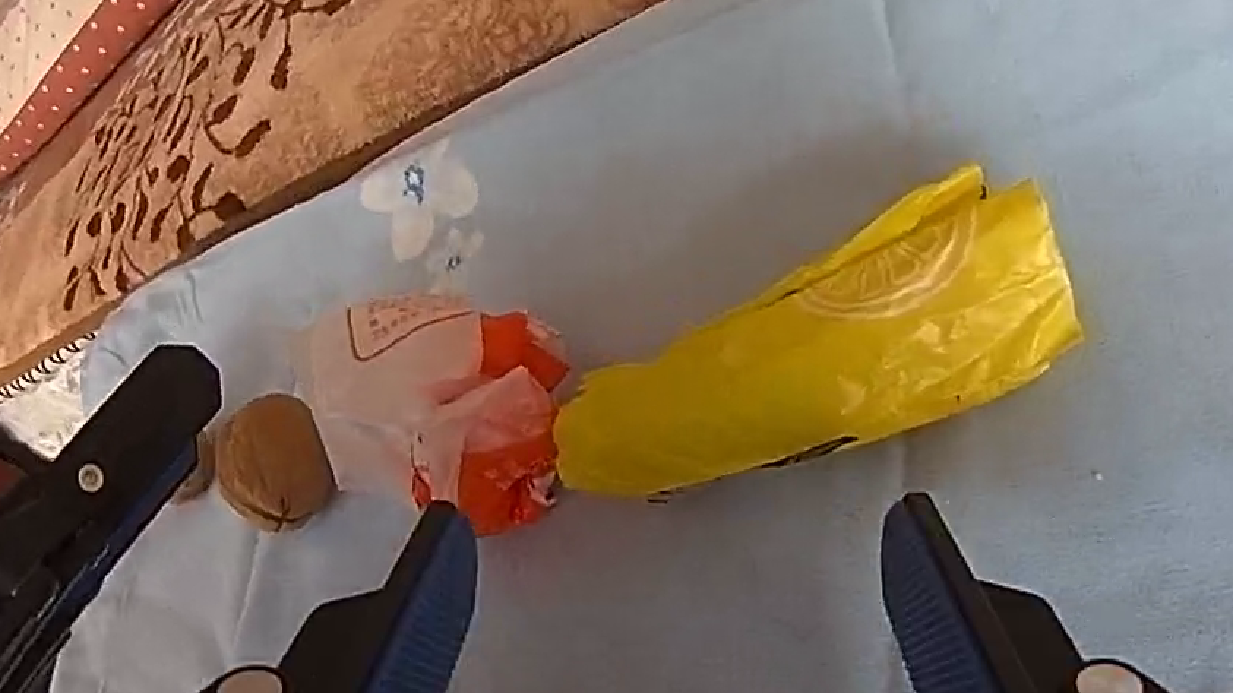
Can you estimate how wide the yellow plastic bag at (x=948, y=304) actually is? roughly 3.0 centimeters
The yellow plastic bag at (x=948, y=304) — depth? roughly 13.7 centimeters
